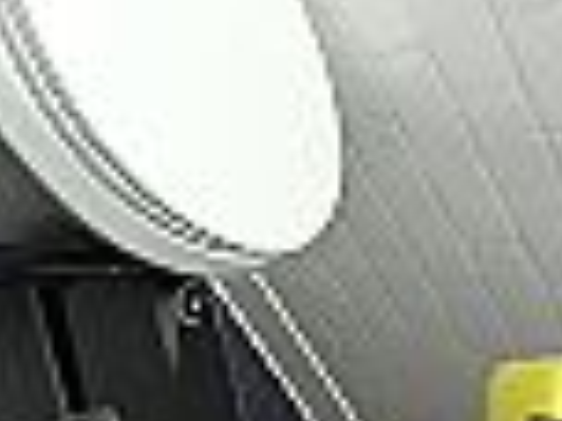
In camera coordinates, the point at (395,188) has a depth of 941 mm.
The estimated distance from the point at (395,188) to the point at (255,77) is 327 mm.
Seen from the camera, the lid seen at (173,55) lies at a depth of 597 mm.
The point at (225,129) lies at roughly 645 mm from the camera.
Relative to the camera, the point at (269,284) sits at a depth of 1224 mm.
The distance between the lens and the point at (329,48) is 835 mm.
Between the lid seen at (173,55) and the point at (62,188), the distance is 159 mm.
